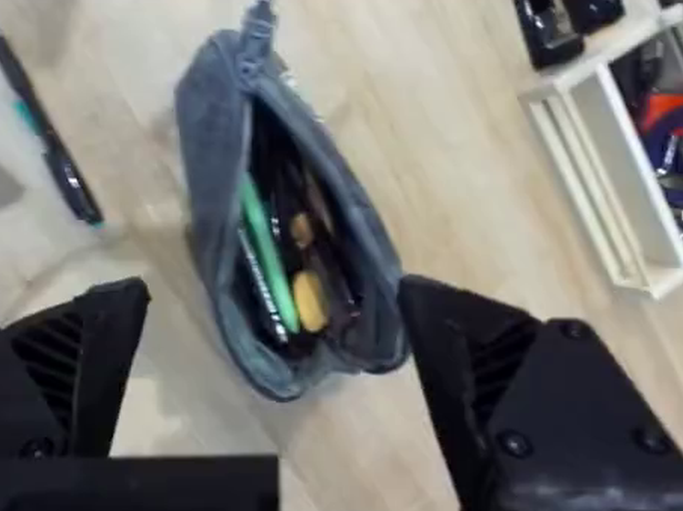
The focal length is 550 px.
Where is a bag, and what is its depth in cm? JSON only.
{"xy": [238, 106], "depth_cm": 29.2}
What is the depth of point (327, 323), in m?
0.374
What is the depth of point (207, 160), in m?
0.331
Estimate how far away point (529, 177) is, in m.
0.431
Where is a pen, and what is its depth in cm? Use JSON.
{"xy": [64, 171], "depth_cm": 35.2}
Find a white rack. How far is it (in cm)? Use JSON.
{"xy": [573, 103], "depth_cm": 40.1}
